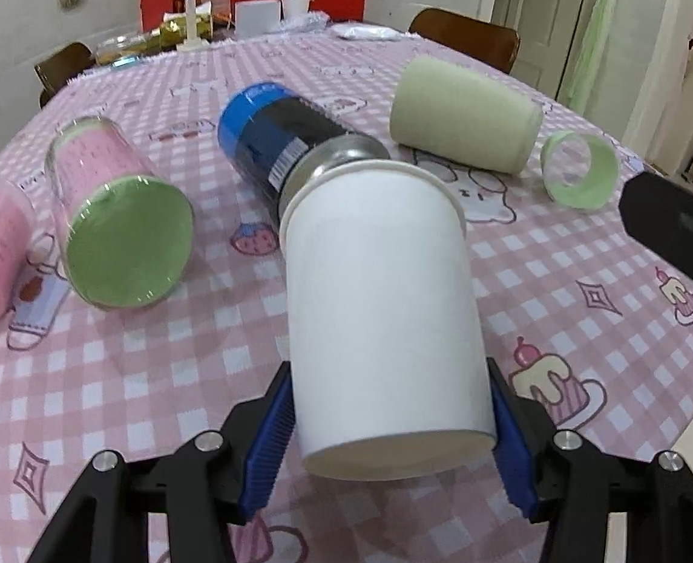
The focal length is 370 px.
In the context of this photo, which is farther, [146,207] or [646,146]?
[646,146]

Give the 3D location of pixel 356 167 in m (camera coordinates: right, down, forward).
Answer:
(0.003, -0.037, 0.117)

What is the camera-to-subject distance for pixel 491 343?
0.162 m

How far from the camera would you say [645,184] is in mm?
68

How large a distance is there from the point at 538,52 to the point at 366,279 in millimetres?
2456

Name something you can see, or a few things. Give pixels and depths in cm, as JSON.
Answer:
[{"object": "pink checked table", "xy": [140, 383], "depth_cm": 14.0}, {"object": "white paper cup", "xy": [382, 316], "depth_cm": 9.2}, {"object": "blue can", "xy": [285, 141], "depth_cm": 16.6}]

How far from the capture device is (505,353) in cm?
15.7

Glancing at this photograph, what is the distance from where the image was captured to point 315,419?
0.089m

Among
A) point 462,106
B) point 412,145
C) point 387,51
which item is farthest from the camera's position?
point 387,51

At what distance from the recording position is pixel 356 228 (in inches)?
4.18

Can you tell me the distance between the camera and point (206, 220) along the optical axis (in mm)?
219

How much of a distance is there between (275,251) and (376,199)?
0.102 meters

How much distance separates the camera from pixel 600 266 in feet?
0.664

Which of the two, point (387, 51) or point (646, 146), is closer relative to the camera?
point (387, 51)

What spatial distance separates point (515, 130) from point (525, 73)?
90.11 inches

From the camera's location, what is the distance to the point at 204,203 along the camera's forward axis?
231mm

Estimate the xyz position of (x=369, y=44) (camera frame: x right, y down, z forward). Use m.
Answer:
(0.035, -0.477, 0.643)
